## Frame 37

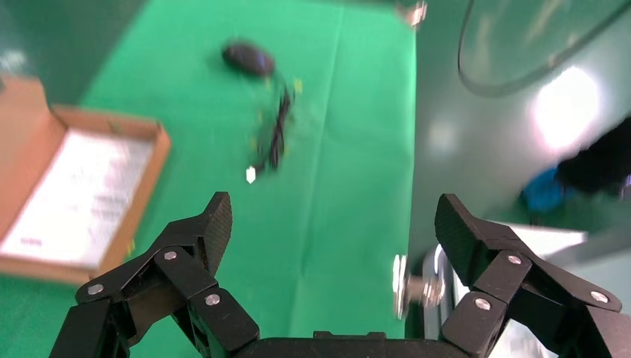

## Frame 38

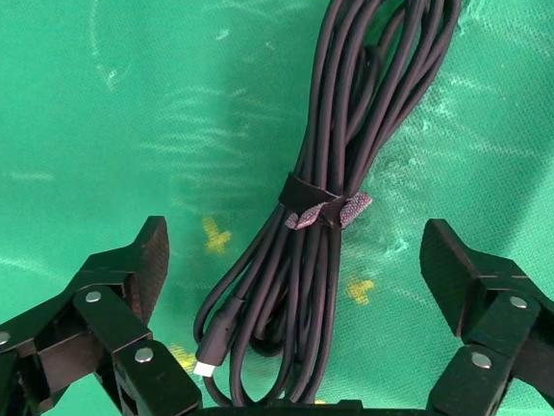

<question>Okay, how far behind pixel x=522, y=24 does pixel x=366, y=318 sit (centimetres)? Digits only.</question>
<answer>2.7</answer>
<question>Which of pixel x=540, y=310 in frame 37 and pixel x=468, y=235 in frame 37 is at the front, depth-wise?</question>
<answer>pixel x=540, y=310 in frame 37</answer>
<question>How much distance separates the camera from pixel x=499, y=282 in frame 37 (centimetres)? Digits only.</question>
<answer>9.4</answer>
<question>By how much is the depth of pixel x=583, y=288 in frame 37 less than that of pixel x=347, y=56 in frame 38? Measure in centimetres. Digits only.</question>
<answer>4.5</answer>
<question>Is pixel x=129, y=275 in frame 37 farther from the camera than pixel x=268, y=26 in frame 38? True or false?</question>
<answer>false</answer>
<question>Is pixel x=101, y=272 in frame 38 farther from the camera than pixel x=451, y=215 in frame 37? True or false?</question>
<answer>false</answer>
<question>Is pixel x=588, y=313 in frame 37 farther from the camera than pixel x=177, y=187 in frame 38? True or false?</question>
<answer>false</answer>
